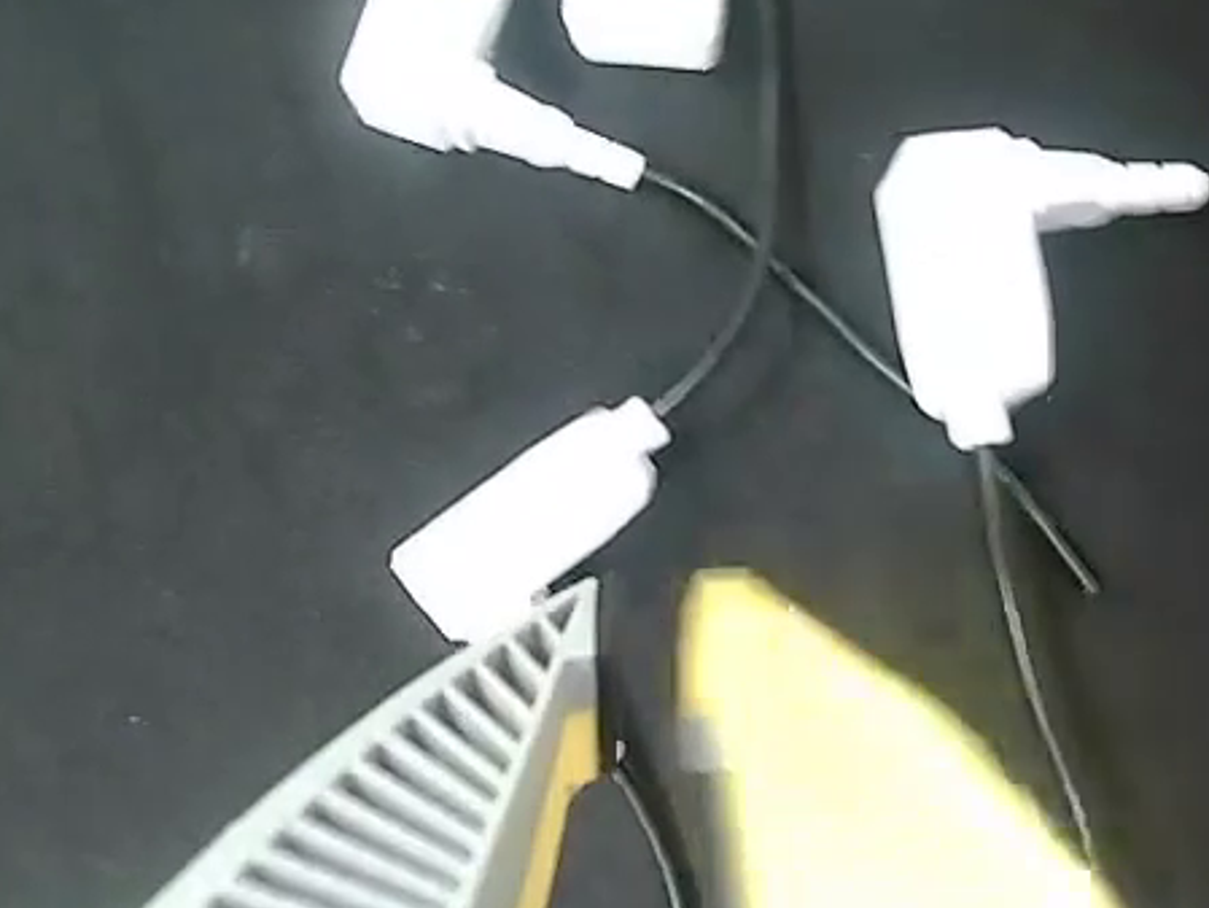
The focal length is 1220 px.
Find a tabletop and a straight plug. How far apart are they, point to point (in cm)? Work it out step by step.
Tabletop: at (111, 330), depth ~ 26.5 cm
Straight plug: at (526, 518), depth ~ 22.6 cm
Offset in the image plane ~ 10.1 cm
Depth offset = 26.5 - 22.6 = 3.9 cm
Distance = sqrt(offset in the image plane**2 + depth offset**2) = sqrt(10.1**2 + 3.9**2) = 10.8 cm
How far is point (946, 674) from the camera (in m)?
0.247
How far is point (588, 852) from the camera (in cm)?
25.2
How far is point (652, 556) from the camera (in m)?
0.253
